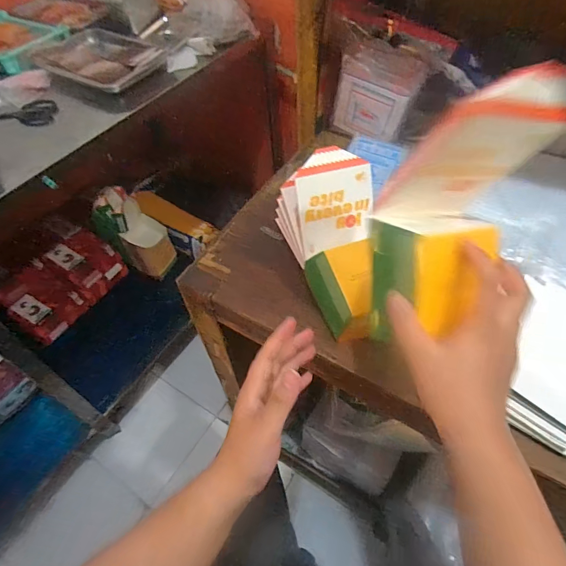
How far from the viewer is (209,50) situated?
87.8 centimetres

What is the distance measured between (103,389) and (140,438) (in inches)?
7.66

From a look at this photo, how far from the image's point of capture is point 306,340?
391 millimetres

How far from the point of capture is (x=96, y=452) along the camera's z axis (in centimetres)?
114.9

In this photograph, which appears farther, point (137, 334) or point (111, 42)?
point (137, 334)

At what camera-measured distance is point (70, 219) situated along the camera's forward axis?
113.6 centimetres

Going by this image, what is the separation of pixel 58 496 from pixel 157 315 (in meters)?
0.58

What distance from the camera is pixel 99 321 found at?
126.8cm

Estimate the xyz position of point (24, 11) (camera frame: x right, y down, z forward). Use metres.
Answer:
(-0.638, -0.668, 0.951)

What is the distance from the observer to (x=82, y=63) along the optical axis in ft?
2.71

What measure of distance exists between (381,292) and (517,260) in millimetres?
298

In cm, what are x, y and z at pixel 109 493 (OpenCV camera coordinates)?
(-51.5, 62.4, 116.5)

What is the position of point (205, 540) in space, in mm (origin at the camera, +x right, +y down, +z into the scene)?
(-63, 209, 319)

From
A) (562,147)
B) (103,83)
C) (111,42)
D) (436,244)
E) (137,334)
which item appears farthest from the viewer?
(137,334)

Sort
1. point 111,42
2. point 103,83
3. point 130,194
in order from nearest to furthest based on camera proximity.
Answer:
point 103,83 < point 111,42 < point 130,194

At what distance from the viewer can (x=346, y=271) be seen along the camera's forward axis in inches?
18.84

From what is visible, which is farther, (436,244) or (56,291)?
(56,291)

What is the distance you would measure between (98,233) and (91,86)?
1.675ft

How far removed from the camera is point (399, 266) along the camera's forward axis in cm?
31.5

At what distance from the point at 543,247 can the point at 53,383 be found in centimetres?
114.6

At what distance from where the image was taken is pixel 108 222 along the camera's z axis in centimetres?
117.8

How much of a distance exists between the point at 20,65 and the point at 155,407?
97.8cm

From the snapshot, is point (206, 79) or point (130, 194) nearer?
point (206, 79)
